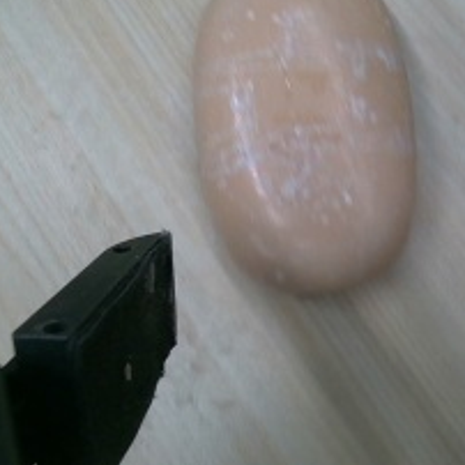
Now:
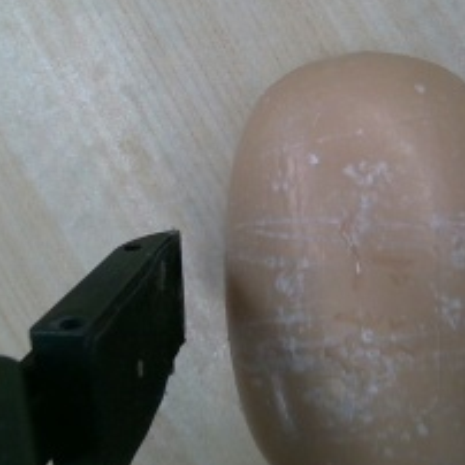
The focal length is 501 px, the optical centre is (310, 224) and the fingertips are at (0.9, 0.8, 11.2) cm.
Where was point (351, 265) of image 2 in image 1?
[283, 81]
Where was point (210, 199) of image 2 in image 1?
[182, 86]
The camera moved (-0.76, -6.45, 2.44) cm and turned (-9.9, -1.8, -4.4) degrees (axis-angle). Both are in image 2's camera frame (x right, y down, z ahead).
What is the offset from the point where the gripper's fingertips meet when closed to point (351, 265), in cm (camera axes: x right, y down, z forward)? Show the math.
Match in image 1: (283, 81)
Lens distortion: small
Corrected for the turn = (283, 81) rotated by (9.9, 1.8, 4.4) degrees = (313, -19)
Shift in y = -19 - 265 = -284 px
Pixels from centre = -19 - 224 = -243 px
Depth = (focal length × move down - pixels from centre × move ahead) / shift = (501 × (-6.45) - (-243) × 2.44) / (-284) = (-3231.45 - (-592.92)) / (-284) = -2638.53 / (-284) = 9.3 cm
Right of the camera = (x - centre x) × depth / focal length = (351 - 310) × 9.3 / 501 = 0.8 cm
Down from the camera = (y - centre y) × depth / focal length = (265 - 224) × 9.3 / 501 = 0.8 cm
From the fingertips = (right, down, depth) - fingertips = (0.8, 0.8, 9.3) - (0.9, 0.8, 11.2) = (-0.1, 0.0, -1.9) cm
Between the fingers? yes
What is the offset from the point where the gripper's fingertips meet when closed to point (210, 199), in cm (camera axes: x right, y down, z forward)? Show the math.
Match in image 1: (182, 86)
Lens distortion: small
Corrected for the turn = (182, 86) rotated by (9.9, 1.8, 4.4) degrees = (206, -21)
Shift in y = -21 - 199 = -220 px
Pixels from centre = -21 - 224 = -245 px
Depth = (focal length × move down - pixels from centre × move ahead) / shift = (501 × (-6.45) - (-245) × 2.44) / (-220) = (-3231.45 - (-597.8)) / (-220) = -2633.65 / (-220) = 12.0 cm
Right of the camera = (x - centre x) × depth / focal length = (210 - 310) × 12.0 / 501 = -2.4 cm
Down from the camera = (y - centre y) × depth / focal length = (199 - 224) × 12.0 / 501 = -0.6 cm
From the fingertips = (right, down, depth) - fingertips = (-2.4, -0.6, 12.0) - (0.9, 0.8, 11.2) = (-3.3, -1.4, 0.8) cm
Between the fingers? maybe
